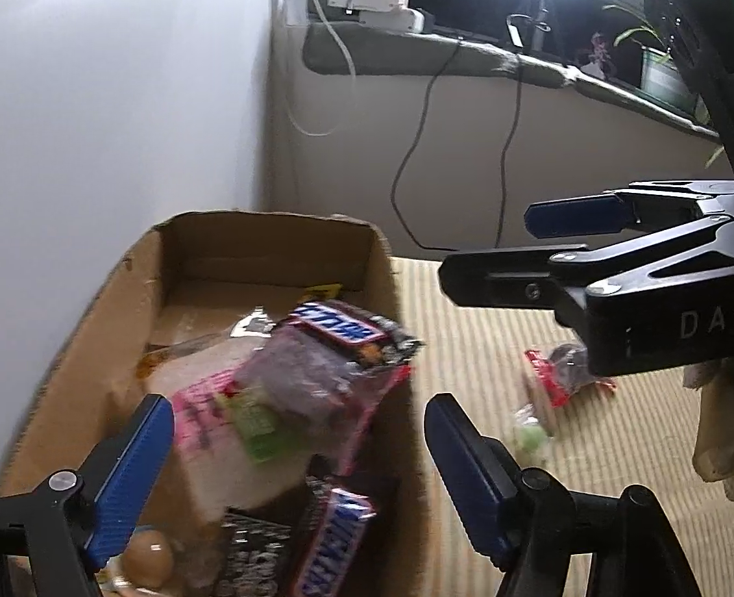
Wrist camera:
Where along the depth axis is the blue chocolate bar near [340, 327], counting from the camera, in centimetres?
19.8 centimetres

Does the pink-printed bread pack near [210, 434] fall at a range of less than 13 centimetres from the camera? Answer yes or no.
No

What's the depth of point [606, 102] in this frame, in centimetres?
52.1 centimetres

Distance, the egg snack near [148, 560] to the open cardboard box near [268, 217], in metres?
0.233 metres

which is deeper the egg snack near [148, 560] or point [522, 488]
The egg snack near [148, 560]

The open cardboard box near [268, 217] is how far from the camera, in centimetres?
27.9 centimetres

